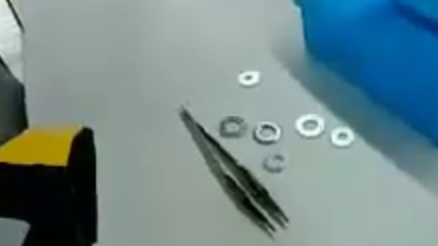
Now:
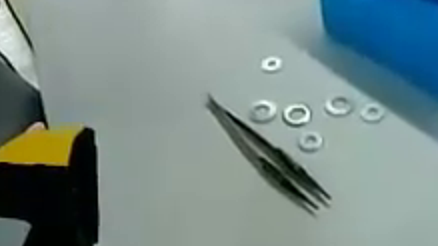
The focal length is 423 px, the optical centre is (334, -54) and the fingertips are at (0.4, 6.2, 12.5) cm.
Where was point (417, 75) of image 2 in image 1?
[392, 101]
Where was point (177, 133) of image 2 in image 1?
[150, 141]
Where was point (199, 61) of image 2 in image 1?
[183, 69]
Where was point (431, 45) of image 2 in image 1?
[409, 73]
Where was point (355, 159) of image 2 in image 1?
[319, 182]
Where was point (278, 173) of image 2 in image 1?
[241, 191]
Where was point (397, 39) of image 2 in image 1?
[376, 63]
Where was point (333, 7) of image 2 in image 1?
[314, 25]
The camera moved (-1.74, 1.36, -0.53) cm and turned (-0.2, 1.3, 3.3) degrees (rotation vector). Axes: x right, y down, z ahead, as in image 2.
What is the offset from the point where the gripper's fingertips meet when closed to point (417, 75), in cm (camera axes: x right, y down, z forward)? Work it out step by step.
Match in image 1: (392, 101)
Lens distortion: large, but it mostly cancels out here
With the camera's turn undone = (392, 101) rotated by (0.2, -1.3, -3.3) degrees = (391, 96)
Shift in x = 391 - 417 = -26 px
Pixels from centre = 391 - 334 = 57 px
Depth = (focal length * move right - pixels from centre * move ahead) / shift = (423 * (-1.74) - 57 * (-0.53)) / (-26) = (-736.02 - (-30.21)) / (-26) = -705.81 / (-26) = 27.1 cm
Right of the camera ≈ 5.6 cm
Down from the camera ≈ 8.6 cm
From the fingertips = (right, down, depth) - fingertips = (5.6, 8.6, 27.1) - (0.4, 6.2, 12.5) = (5.2, 2.4, 14.6) cm
Would closing now pinch that exact spot? no
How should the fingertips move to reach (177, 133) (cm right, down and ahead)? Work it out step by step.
Match in image 1: (150, 141)
Lens distortion: too large to triangulate
Depth by eye ≈ 25.2 cm
Right of the camera ≈ -10.6 cm
Down from the camera ≈ 12.6 cm
From the fingertips = (right, down, depth) - fingertips = (-10.6, 12.6, 25.2) - (0.4, 6.2, 12.5) = (-11.0, 6.4, 12.7) cm
Would closing now pinch that exact spot? no
